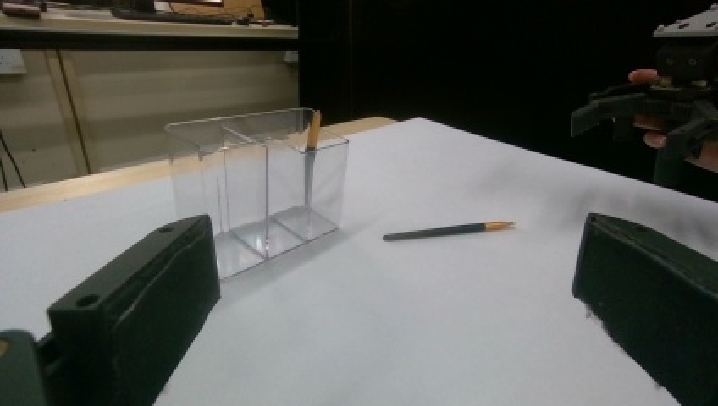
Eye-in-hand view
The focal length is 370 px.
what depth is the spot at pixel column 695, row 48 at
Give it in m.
The spot at pixel column 695, row 48 sits about 0.336 m away.
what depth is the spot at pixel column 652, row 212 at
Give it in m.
The spot at pixel column 652, row 212 sits about 0.451 m away.
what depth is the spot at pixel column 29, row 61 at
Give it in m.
The spot at pixel column 29, row 61 sits about 1.082 m away.
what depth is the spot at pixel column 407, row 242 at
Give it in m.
The spot at pixel column 407, row 242 sits about 0.338 m away.
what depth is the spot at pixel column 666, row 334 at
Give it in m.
The spot at pixel column 666, row 334 sits about 0.064 m away.
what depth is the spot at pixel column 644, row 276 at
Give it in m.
The spot at pixel column 644, row 276 sits about 0.068 m away.
